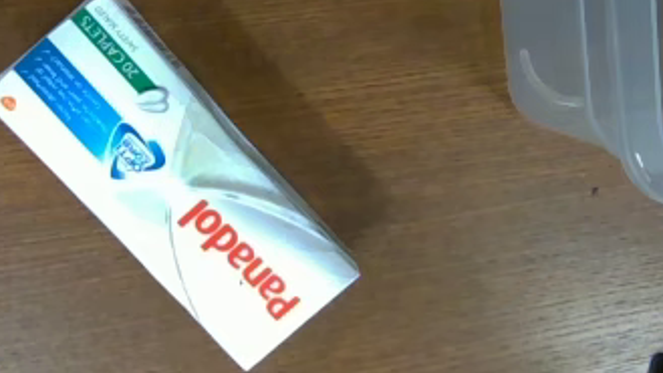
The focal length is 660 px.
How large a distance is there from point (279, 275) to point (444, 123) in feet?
0.268

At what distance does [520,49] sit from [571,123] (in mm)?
34

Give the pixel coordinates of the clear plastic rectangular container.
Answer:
[567,99]

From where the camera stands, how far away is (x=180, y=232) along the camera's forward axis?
0.206m

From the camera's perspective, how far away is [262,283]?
212 millimetres

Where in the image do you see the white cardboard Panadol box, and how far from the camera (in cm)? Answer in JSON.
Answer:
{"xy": [176, 180], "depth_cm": 20.2}

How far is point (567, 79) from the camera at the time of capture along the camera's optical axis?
0.789 ft

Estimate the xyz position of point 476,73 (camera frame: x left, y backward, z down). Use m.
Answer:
(-0.053, -0.237, -0.041)

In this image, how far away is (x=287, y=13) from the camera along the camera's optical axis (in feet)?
0.741

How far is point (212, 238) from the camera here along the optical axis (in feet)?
0.681

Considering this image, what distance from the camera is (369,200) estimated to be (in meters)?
0.241

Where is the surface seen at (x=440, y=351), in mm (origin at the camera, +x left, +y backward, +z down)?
(-42, -254, 63)

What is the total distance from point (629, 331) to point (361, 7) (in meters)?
0.166

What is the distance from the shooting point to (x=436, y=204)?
9.60 inches

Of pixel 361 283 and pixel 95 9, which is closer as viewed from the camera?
pixel 95 9

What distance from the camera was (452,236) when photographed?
0.810ft

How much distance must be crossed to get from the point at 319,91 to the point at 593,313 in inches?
5.46

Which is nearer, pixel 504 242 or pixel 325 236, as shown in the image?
pixel 325 236

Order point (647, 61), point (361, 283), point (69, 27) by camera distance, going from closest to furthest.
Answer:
point (647, 61), point (69, 27), point (361, 283)
